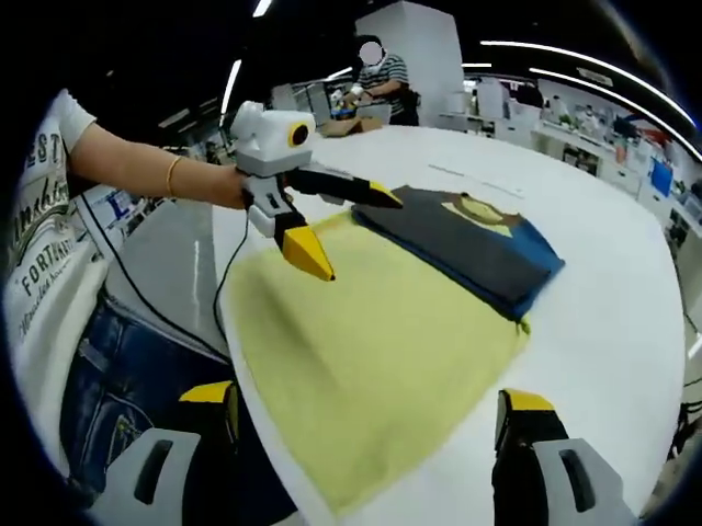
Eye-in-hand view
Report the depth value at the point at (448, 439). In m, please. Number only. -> 0.140
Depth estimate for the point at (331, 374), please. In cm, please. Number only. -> 20.0
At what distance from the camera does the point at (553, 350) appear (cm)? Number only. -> 16.7
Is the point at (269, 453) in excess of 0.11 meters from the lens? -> Yes
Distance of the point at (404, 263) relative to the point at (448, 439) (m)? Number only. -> 0.211
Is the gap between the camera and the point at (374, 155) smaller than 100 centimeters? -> Yes
